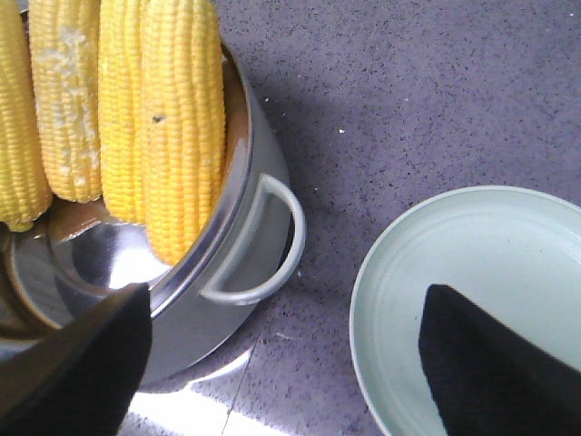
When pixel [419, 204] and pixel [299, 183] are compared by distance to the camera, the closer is pixel [419, 204].
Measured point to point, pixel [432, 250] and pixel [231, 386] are 7 inches apart.
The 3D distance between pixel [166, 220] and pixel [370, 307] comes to 6 inches.
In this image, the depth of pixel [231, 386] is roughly 13 inches.
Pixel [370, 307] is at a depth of 12 inches.
